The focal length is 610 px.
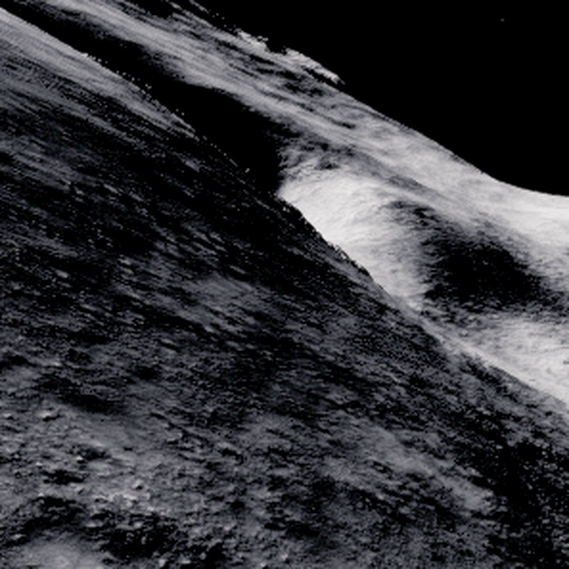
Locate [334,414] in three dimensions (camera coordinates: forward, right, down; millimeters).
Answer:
(16012, 1380, 3257)

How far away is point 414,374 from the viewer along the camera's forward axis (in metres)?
23.5

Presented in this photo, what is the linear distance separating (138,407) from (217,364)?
3264 millimetres

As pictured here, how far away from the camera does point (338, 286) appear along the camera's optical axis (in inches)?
1055

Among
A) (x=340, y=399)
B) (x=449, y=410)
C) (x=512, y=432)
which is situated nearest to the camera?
(x=340, y=399)

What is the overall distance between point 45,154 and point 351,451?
1184 centimetres

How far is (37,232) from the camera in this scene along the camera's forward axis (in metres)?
14.1

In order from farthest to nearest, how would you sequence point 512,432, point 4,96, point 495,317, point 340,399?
1. point 495,317
2. point 512,432
3. point 4,96
4. point 340,399

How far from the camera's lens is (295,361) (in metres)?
17.4

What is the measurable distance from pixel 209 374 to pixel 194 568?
5229 mm

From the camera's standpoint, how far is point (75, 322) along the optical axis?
1209cm

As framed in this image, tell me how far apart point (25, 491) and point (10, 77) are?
18.2 m

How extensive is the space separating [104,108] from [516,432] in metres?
22.0

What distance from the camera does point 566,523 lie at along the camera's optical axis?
2024cm

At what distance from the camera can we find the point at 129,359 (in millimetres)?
12167

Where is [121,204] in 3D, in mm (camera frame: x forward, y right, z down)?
(18763, -4657, -2454)

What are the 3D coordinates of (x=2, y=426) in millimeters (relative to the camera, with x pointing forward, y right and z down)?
(8846, -3581, 1789)

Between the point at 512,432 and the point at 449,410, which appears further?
the point at 512,432

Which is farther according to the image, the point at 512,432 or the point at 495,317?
the point at 495,317

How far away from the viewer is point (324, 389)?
1700 cm

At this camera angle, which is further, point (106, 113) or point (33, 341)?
point (106, 113)

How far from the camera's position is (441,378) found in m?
25.5

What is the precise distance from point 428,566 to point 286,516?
3640 millimetres
